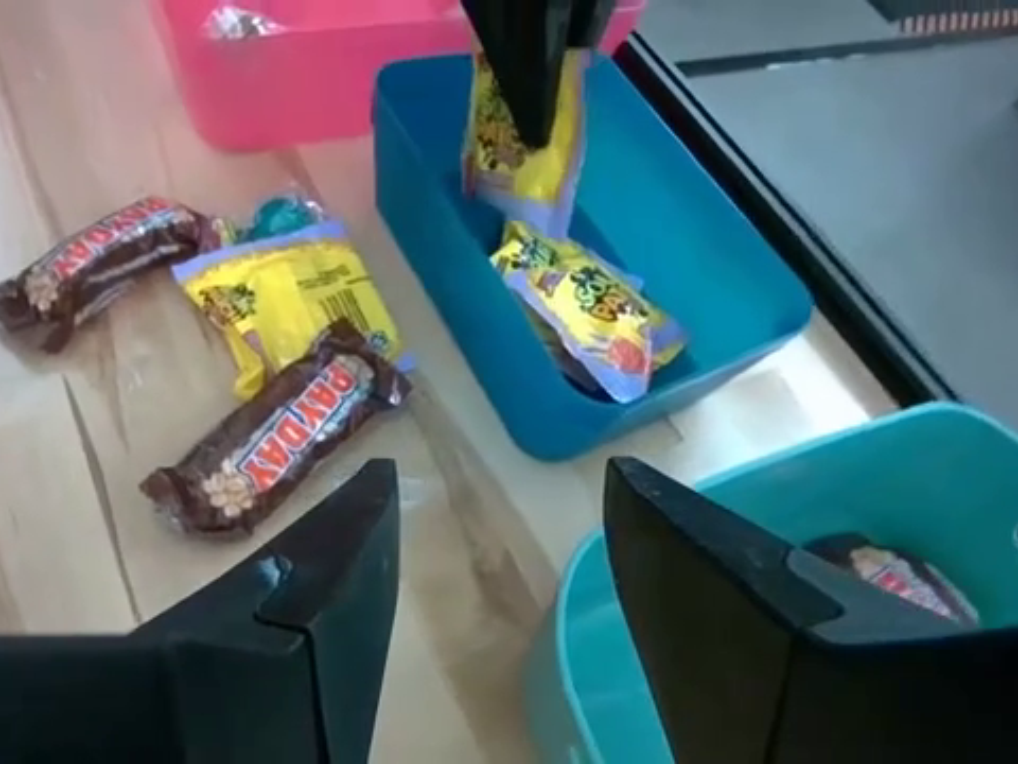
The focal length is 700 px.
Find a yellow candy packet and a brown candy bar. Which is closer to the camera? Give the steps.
Yellow candy packet: at (276, 285), depth ≈ 29.3 cm
Brown candy bar: at (242, 467), depth ≈ 24.2 cm
Compare the depths: 24.2 < 29.3
Closer: brown candy bar
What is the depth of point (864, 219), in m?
1.792
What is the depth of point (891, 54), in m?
2.283
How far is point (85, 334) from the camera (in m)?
0.279
